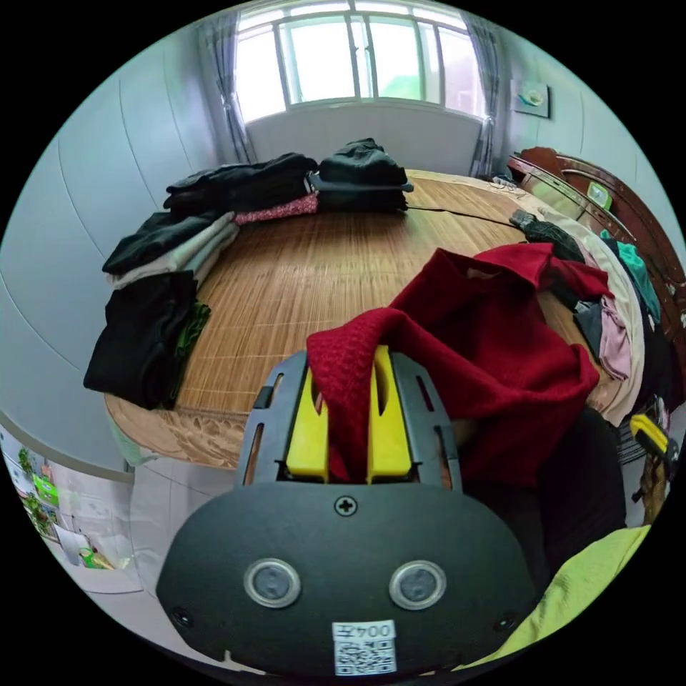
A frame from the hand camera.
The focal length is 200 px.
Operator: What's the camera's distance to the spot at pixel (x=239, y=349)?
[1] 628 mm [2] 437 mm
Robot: 2
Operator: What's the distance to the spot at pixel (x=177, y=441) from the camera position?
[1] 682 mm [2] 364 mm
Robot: 2
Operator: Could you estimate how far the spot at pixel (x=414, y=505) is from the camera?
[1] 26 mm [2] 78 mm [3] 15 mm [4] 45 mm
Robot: 4
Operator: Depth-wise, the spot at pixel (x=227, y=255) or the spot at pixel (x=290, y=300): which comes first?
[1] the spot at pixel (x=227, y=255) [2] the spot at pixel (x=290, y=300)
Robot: 2
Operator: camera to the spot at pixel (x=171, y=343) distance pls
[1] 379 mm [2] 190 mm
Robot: 1
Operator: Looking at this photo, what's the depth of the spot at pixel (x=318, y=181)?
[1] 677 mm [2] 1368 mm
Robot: 1
